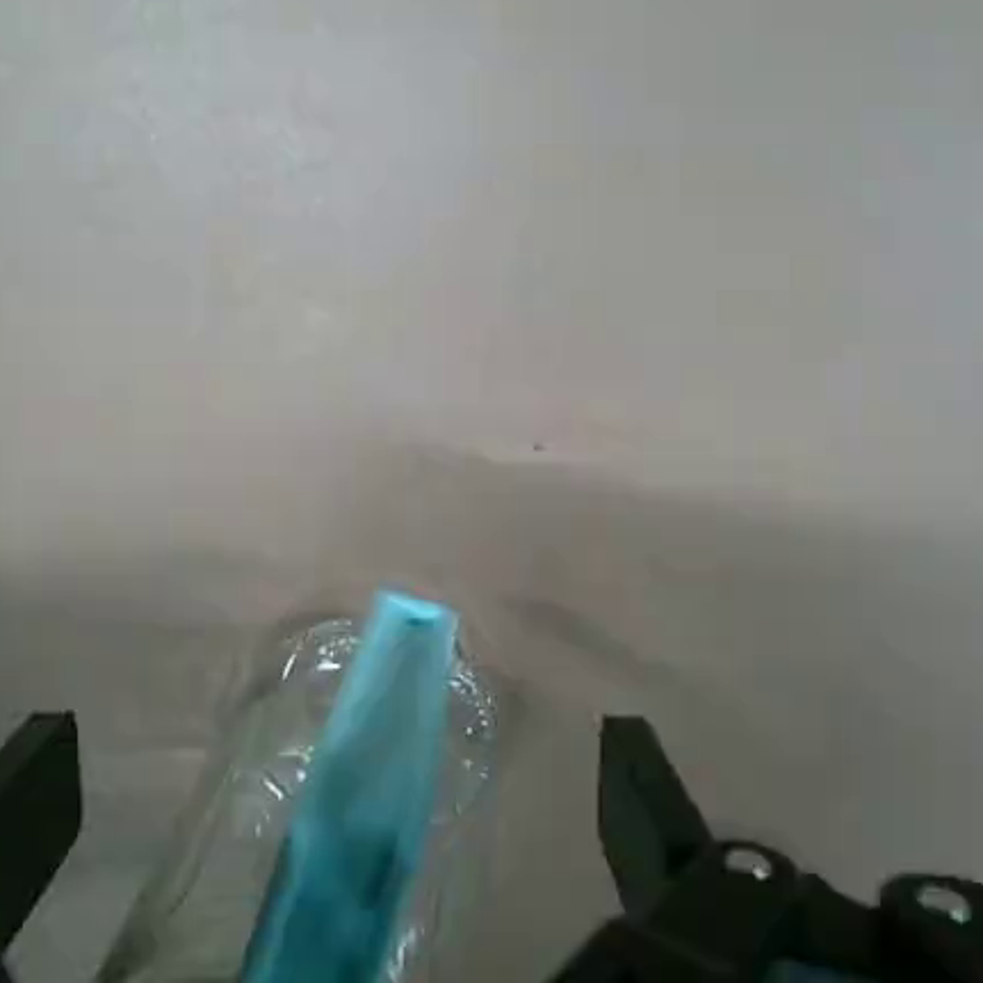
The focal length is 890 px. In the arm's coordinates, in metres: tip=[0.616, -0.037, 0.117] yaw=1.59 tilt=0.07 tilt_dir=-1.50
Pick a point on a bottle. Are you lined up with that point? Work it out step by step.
Bottle: at (354, 803)
Spot straight below the gripper: (399, 562)
Offset right in the picture ≈ -0.007 m
Offset up in the picture ≈ -0.049 m
Picture right, in the arm's axes = (cos(yaw), sin(yaw)) = (cos(1.59), sin(1.59)) = (-0.019, 1.000)
Picture up, in the arm's axes = (-sin(yaw), cos(yaw)) = (-1.000, -0.019)
Move = offset right · picture right + offset up · picture up = -0.007 · (-0.019, 1.000) + (-0.049) · (-1.000, -0.019) = (0.049, -0.006) m
New position = tip + move = (0.616, -0.037) + (0.049, -0.006) = (0.665, -0.043) m
Length of the move = √(0.049² + (-0.006)²) = 0.049 m
Lined up (within 0.02 m)? 0.049 ≥ 0.02, so no
